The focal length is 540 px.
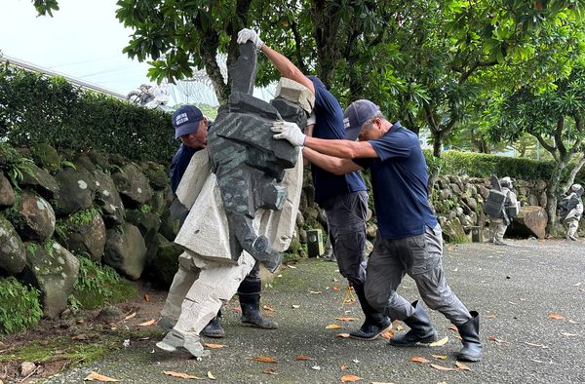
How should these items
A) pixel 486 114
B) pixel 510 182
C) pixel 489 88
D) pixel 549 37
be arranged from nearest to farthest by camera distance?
pixel 549 37 < pixel 489 88 < pixel 510 182 < pixel 486 114

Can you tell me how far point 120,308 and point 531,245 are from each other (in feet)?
38.5

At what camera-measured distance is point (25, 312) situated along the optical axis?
4277 millimetres

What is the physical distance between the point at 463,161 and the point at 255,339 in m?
13.9

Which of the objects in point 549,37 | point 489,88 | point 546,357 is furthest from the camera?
point 489,88

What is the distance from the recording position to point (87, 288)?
5020 millimetres

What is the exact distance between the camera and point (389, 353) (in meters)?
3.95

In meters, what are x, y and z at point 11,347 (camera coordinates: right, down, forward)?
(-1.98, 1.10, 3.83)

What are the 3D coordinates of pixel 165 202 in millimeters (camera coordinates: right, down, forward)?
(-1564, 126, 6691)

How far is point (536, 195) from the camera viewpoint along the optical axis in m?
18.5

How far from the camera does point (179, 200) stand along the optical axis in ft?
12.5

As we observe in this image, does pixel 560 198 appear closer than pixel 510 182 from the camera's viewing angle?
No

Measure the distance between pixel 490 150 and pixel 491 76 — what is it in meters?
16.3

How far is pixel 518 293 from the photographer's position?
677cm

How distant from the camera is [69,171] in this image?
534 centimetres

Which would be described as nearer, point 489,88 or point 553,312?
point 553,312

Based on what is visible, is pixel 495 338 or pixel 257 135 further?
pixel 495 338

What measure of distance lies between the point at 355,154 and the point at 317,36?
4188mm

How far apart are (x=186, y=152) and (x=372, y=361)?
2.06 metres

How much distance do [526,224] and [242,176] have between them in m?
14.1

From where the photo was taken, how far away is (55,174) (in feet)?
17.2

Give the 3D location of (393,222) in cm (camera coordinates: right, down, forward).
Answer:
(71, 21, 381)

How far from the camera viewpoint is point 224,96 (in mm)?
6672
